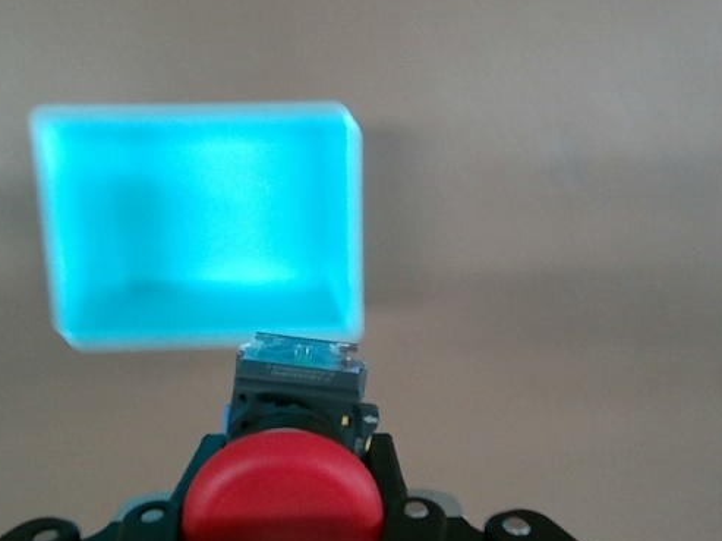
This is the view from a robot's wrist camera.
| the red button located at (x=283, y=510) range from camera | 10.9 cm. |
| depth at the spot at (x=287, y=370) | 15.3 cm. |
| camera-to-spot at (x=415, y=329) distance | 35.5 cm. |
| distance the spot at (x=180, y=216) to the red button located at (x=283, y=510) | 24.7 cm. |
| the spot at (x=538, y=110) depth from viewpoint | 33.1 cm. |
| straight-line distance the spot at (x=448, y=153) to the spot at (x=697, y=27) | 16.0 cm. |
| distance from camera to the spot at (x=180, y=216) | 32.6 cm. |
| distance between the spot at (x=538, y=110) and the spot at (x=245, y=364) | 25.3 cm. |
